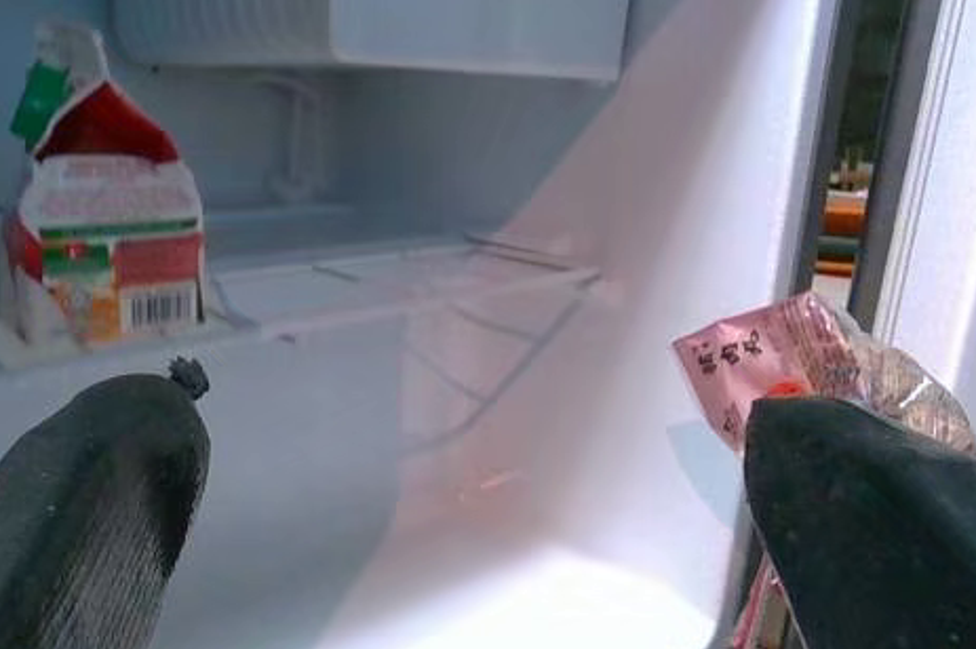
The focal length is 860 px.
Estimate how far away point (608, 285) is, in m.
0.462
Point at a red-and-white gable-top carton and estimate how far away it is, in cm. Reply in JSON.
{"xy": [100, 218], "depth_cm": 32.5}
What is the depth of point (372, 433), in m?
0.553
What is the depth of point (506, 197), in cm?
50.3
